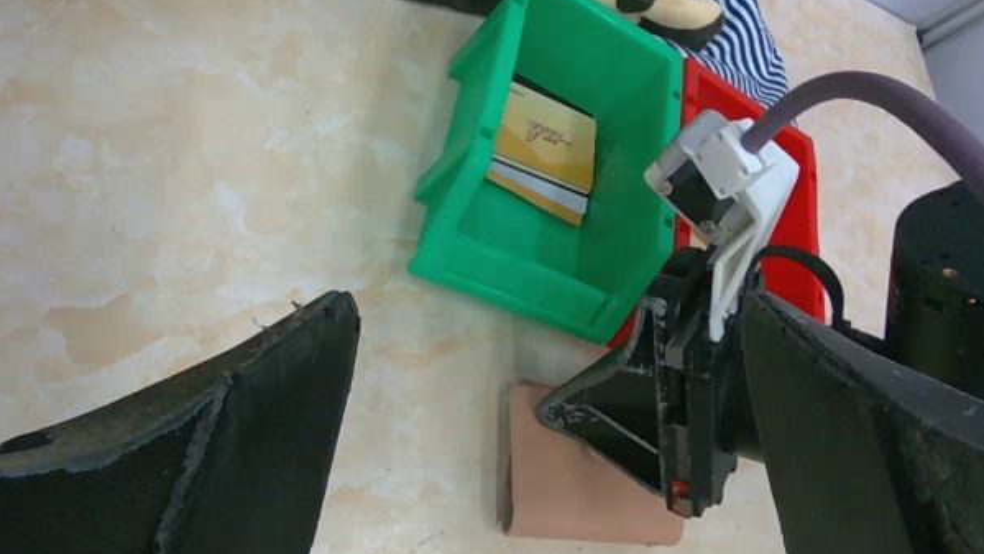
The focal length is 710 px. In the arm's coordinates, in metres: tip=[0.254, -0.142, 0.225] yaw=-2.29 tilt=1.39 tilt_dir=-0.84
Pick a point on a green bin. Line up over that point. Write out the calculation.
Green bin: pixel (625, 61)
Where the gripper would land: (288, 455)
Offset right in the image ≈ 0.147 m
Offset up in the image ≈ 0.238 m
Image right, in the arm's axes = (cos(yaw), sin(yaw)) = (cos(-2.29), sin(-2.29)) = (-0.659, -0.752)
Image up, in the arm's axes = (-sin(yaw), cos(yaw)) = (0.752, -0.659)
Move = offset right × image right + offset up × image up = 0.147 × (-0.659, -0.752) + 0.238 × (0.752, -0.659) = (0.082, -0.267) m
Target = tip + move = (0.254, -0.142) + (0.082, -0.267) = (0.336, -0.409) m
Length of the move = √(0.082² + (-0.267)²) = 0.279 m
Lined up already (within 0.02 m)? 0.279 ≥ 0.02, so no
